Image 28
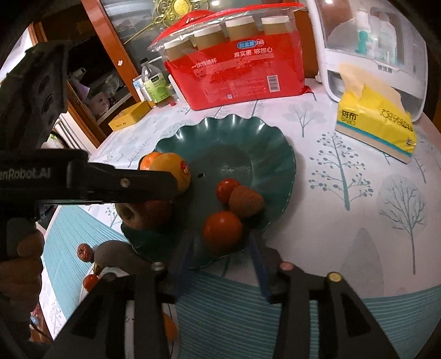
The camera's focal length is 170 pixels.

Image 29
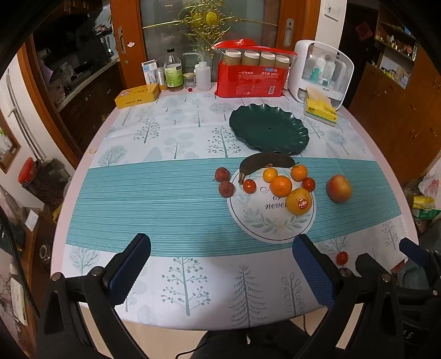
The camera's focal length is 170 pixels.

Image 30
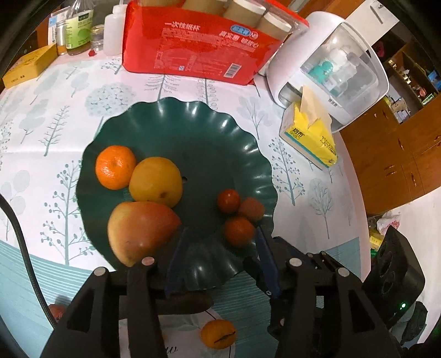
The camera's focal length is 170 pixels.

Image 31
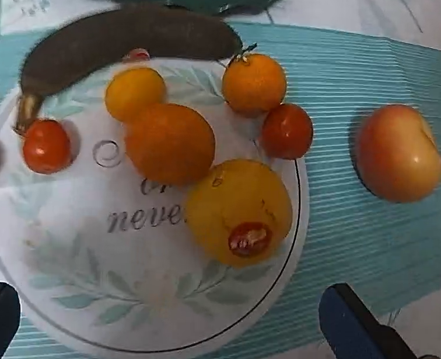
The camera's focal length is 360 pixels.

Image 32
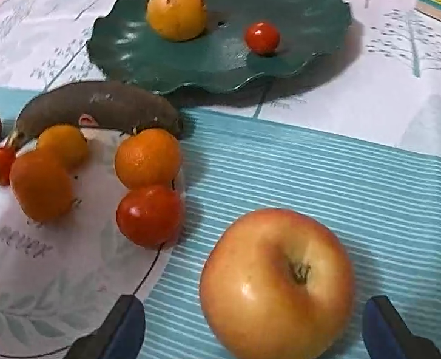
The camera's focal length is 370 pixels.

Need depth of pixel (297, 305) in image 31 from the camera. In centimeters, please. 21.5
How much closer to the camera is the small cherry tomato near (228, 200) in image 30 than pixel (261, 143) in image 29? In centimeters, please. 24.6
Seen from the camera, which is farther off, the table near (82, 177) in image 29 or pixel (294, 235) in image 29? table near (82, 177) in image 29
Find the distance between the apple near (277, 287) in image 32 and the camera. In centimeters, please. 12.0
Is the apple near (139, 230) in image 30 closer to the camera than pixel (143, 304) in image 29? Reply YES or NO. YES.
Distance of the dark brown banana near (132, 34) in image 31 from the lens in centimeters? 20.2
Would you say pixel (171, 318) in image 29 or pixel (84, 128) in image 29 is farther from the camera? pixel (84, 128) in image 29
